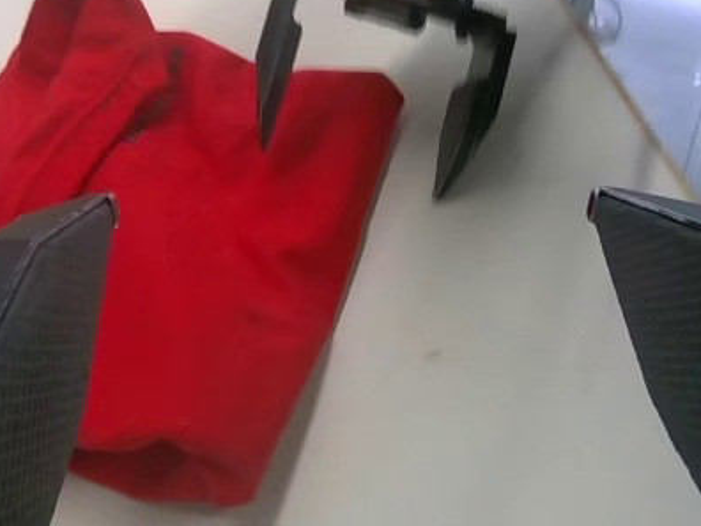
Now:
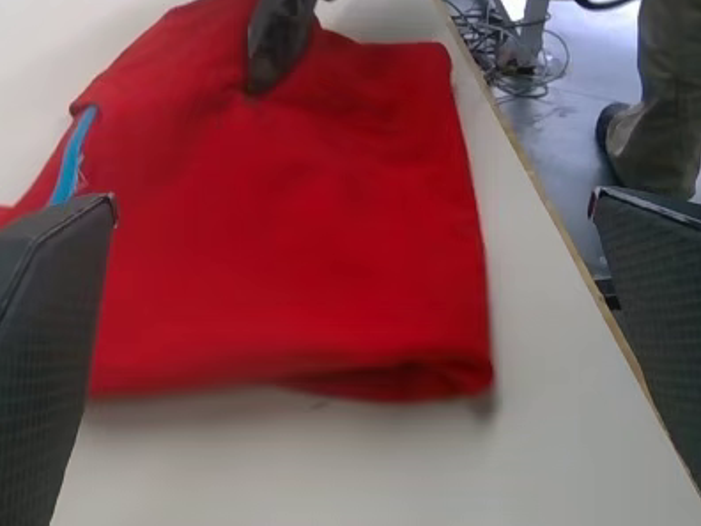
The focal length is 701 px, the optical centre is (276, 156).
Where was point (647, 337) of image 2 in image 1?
on the gripper
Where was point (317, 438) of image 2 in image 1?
[423, 385]
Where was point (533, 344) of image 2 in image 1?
hidden
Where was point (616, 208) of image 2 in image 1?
on the gripper
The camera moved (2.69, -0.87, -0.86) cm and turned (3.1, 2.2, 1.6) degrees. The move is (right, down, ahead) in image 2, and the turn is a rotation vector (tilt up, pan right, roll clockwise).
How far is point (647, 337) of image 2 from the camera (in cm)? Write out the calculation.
In image 1: it moves with the camera, so can't triangulate
Depth ≈ 8.8 cm
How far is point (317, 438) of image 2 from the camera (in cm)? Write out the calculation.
In image 1: (423, 385)
Lens distortion: small
With the camera's turn undone = (423, 385) rotated by (-3.1, -2.2, -1.6) degrees = (405, 422)
Parallax in x = 405 - 317 = 88 px
Pixels from centre = 405 - 276 = 129 px
Depth = (focal length × move right - pixels from centre × move ahead) / parallax = (701 × 2.69 - 129 × (-0.86)) / 88 = (1885.69 - (-110.94)) / 88 = 1996.63 / 88 = 22.7 cm
